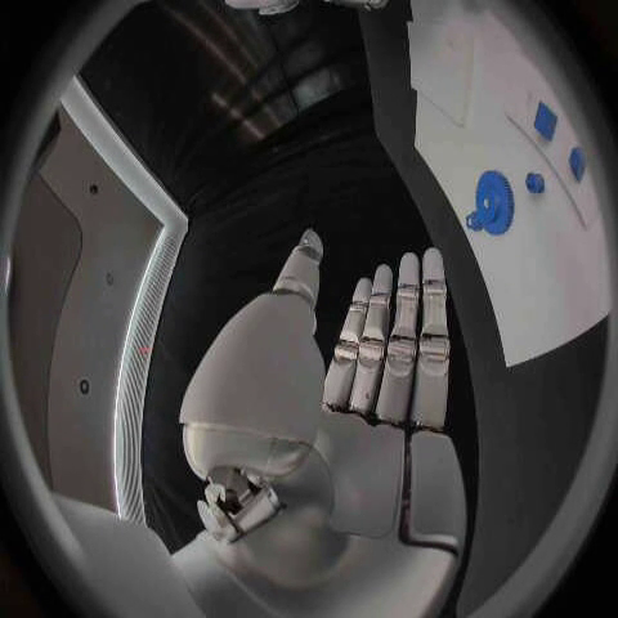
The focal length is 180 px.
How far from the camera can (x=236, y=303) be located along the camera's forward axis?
915 millimetres

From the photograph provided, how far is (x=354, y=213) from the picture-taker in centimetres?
80.5

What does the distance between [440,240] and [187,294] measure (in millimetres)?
1483

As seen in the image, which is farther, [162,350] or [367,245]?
[162,350]

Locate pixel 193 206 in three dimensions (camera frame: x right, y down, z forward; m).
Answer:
(-1.181, -0.821, 1.412)

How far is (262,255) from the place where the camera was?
3.087 ft

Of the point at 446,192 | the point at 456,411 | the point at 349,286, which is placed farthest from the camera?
the point at 349,286

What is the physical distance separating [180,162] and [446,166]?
1.795 metres

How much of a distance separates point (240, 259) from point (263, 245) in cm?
17.1

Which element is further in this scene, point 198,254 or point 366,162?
point 198,254

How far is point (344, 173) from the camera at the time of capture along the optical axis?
0.904 m

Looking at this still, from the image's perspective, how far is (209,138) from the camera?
0.943m

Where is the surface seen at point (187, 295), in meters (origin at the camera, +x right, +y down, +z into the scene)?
(-0.947, -0.084, 1.139)

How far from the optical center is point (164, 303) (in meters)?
1.278

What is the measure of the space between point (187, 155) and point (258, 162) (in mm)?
641

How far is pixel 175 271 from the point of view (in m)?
1.334

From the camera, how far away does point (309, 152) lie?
107.0cm

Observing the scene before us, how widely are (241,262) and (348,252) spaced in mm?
629

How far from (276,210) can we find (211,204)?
2.885ft

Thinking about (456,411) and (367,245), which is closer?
(456,411)

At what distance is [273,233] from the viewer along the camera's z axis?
956 mm

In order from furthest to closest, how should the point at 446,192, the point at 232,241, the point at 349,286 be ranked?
the point at 232,241, the point at 349,286, the point at 446,192

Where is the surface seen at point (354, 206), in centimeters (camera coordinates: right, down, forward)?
(21.5, -41.5, 81.7)
